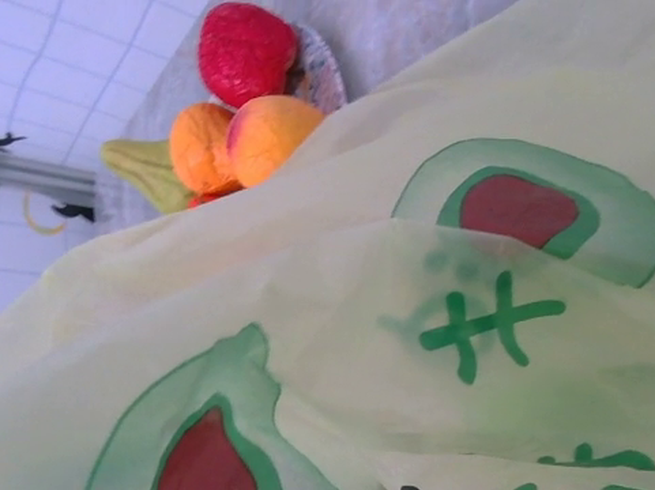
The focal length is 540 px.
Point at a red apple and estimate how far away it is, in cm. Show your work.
Pixel: (247, 48)
Edges: (199, 37), (289, 74)
Apparent size = sqrt((289 - 199)^2 + (74 - 37)^2) = 97 px
Physical size ≈ 5.8 cm
Depth = focal length * physical size / apparent size = 540 * 5.8 / 97 = 32.3 cm
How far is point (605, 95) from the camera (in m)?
0.190
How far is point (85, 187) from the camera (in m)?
0.833
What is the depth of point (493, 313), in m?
0.171
